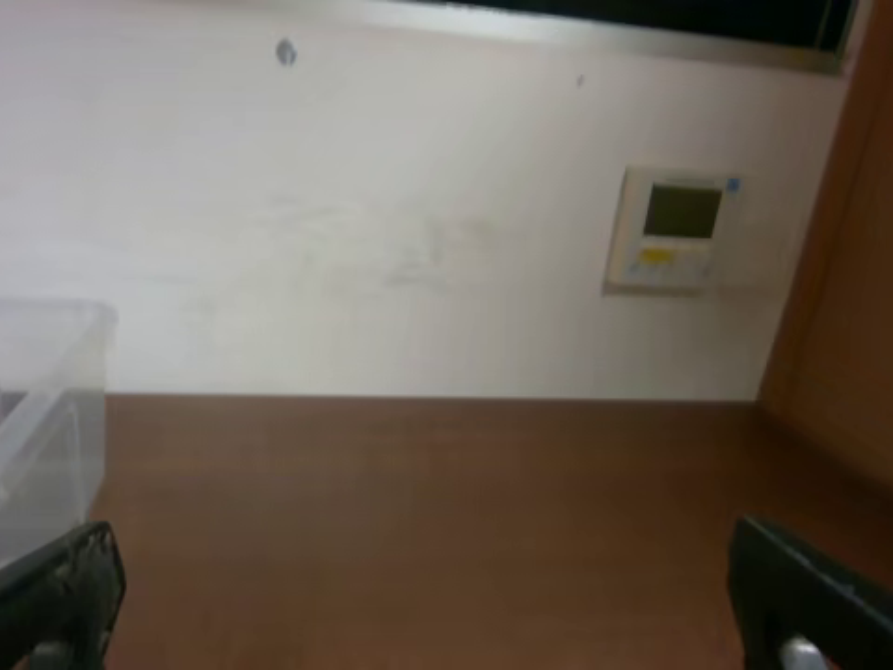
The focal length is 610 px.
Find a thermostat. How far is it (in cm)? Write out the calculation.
Pixel: (679, 203)
Opposite edges: (663, 292), (685, 171)
Size in pixels = √((685 − 663)² + (292 − 171)²) = 123 px
Physical size ≈ 12.6 cm
Depth = focal length × physical size ÷ size in pixels = 610 × 12.6 ÷ 123 = 62.5 cm
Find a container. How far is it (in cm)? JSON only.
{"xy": [4, 356], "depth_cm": 43.8}
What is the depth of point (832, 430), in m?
0.626
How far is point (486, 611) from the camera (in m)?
0.375
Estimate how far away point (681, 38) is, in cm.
57.3
